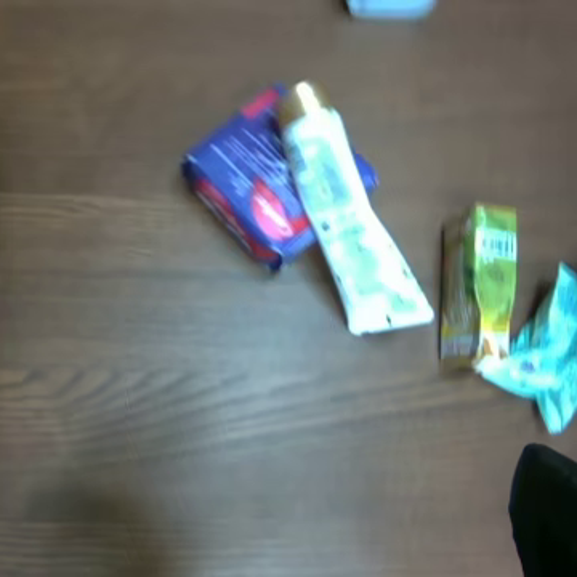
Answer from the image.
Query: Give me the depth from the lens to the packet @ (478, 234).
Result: 17.2 inches from the camera.
